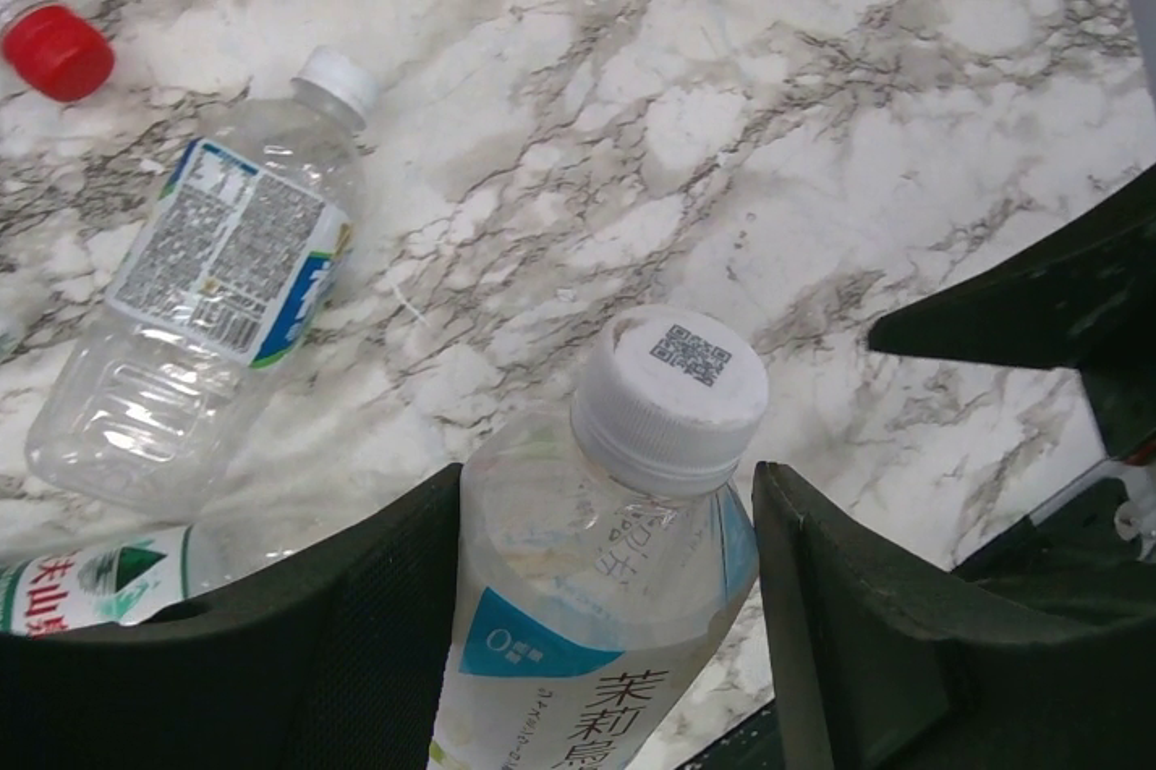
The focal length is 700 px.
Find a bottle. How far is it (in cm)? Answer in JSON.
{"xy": [604, 523], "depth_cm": 11.5}
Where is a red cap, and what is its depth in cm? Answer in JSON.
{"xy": [57, 50], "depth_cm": 25.4}
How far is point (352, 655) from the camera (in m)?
0.084
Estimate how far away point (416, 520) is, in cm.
10.9
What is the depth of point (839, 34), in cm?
42.9
